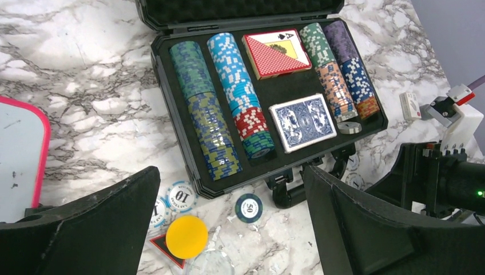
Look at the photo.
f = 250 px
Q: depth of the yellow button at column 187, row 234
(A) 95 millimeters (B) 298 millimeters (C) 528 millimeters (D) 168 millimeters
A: B
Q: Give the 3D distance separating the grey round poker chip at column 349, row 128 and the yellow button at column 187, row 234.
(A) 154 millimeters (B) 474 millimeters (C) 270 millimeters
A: C
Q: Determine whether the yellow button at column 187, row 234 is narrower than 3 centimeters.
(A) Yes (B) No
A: B
